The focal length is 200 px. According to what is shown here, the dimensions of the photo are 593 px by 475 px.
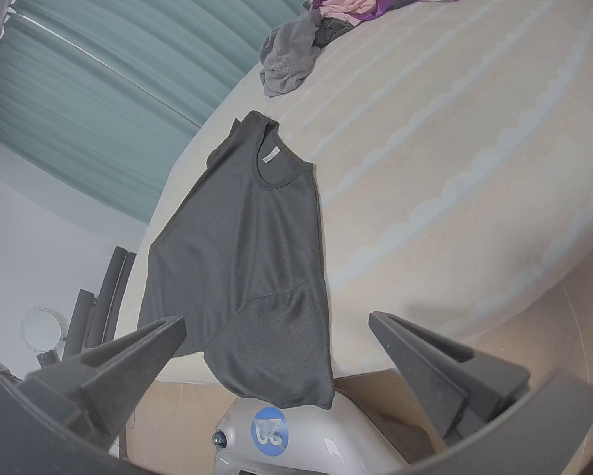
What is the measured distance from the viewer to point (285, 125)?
1.026ft

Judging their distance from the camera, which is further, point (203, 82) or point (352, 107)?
point (203, 82)

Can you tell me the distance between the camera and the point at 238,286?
229 mm

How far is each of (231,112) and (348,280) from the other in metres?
0.797

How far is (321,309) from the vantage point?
154mm

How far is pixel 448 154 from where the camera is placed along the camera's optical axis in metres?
0.127

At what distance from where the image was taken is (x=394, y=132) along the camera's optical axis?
16.7 centimetres

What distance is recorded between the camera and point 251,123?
1.297ft

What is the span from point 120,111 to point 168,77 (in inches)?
22.03

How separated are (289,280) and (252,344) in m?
0.075

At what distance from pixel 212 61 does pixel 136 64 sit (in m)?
0.619

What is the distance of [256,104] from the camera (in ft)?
1.587

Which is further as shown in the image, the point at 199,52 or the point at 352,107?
the point at 199,52

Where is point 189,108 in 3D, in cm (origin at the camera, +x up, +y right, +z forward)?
(106.0, -86.7, 131.6)

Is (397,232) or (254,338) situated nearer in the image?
(397,232)

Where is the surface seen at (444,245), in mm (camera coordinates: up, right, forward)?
(-7, 95, 116)

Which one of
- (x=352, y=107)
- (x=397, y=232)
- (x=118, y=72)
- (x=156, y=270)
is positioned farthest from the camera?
(x=118, y=72)

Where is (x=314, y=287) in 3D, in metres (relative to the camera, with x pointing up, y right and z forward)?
(-0.041, 0.015, 0.165)

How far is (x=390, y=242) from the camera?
0.140 meters

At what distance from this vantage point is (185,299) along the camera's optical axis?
31.1 centimetres

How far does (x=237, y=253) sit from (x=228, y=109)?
0.789 meters

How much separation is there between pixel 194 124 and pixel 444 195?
1.888 meters

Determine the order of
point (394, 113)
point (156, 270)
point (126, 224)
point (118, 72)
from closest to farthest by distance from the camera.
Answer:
point (394, 113) → point (156, 270) → point (118, 72) → point (126, 224)
